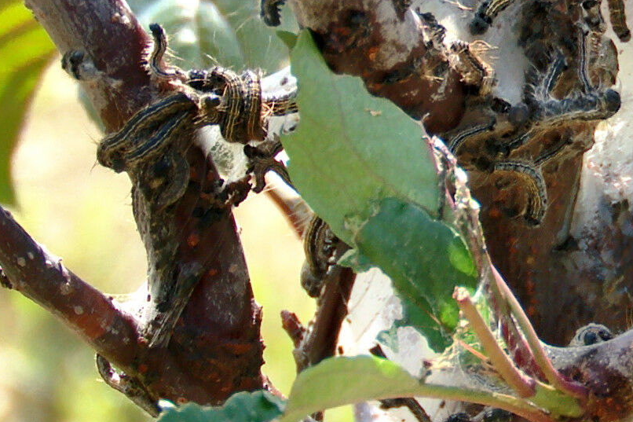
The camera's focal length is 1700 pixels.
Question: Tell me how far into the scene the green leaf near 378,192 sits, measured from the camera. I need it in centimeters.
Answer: Roughly 39.4 cm from the viewpoint.

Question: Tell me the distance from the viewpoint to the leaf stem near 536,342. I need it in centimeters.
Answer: Somewhere near 39.6 cm.

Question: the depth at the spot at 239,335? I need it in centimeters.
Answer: The depth is 45.5 cm.

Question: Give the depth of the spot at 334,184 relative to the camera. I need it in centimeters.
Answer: About 39.5 cm from the camera.

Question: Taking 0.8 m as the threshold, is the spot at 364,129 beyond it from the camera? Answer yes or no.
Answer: No.

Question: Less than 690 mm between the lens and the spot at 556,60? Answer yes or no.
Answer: Yes.

